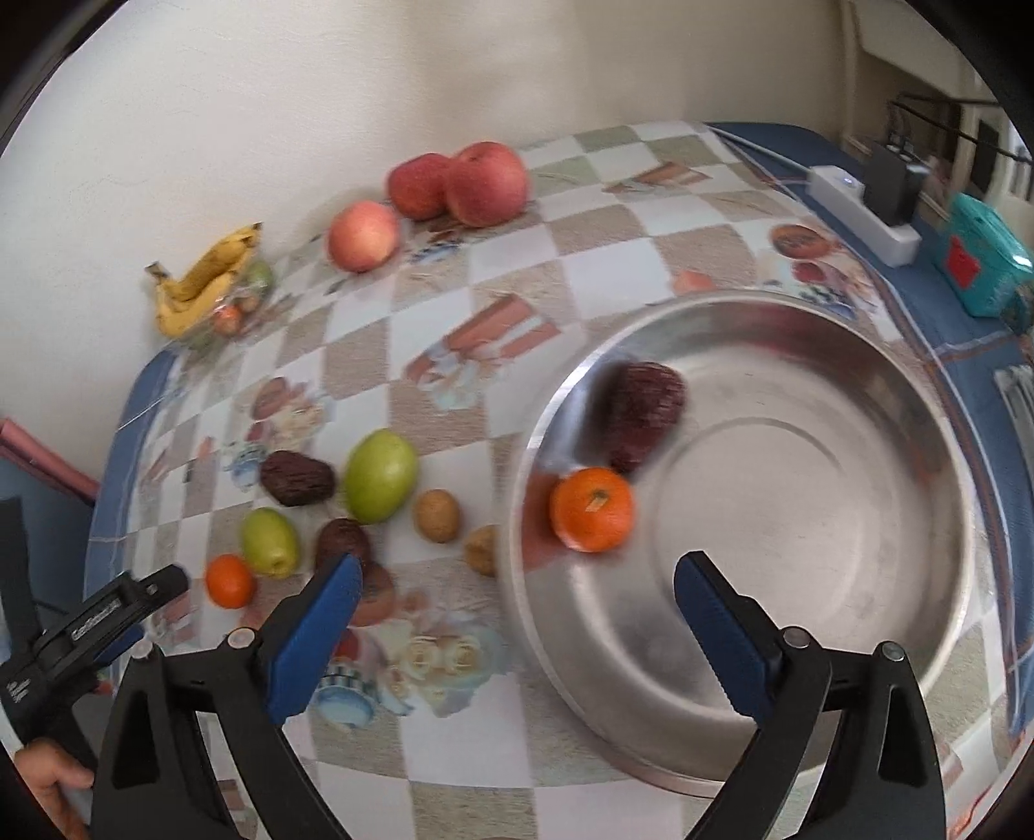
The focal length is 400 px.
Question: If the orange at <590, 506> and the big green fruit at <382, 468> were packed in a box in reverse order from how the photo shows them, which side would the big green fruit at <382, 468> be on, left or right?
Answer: right

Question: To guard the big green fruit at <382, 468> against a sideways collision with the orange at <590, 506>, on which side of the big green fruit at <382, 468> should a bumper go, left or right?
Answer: right

